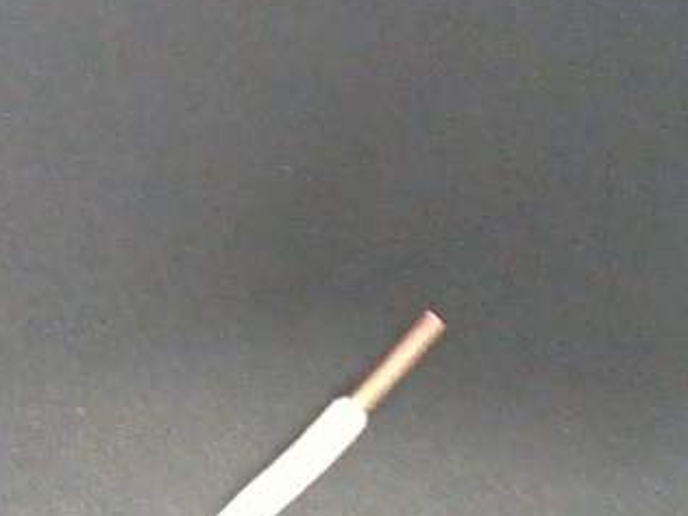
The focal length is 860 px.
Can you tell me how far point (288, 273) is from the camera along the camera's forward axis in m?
0.139

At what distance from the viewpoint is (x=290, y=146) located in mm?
140

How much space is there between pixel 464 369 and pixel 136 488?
0.191ft

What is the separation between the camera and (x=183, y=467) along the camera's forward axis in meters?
0.139

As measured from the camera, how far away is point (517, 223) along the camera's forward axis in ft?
0.452

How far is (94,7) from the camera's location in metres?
0.143

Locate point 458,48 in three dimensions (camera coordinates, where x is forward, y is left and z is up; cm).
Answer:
(13.9, -1.8, 3.3)

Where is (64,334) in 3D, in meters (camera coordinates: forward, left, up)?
(0.141, 0.048, -0.013)

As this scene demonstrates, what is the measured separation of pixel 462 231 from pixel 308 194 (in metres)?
0.025

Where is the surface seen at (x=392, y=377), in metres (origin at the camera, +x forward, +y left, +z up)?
(0.137, -0.008, -0.019)

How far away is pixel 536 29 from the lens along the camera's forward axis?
139 mm

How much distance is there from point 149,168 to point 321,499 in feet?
0.202

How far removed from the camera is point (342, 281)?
0.455 ft

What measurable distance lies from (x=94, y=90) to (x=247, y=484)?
0.071 m

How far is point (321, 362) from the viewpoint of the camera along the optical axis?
0.138 metres

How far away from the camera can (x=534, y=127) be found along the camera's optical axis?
0.454 feet

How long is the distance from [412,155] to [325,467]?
0.052 m
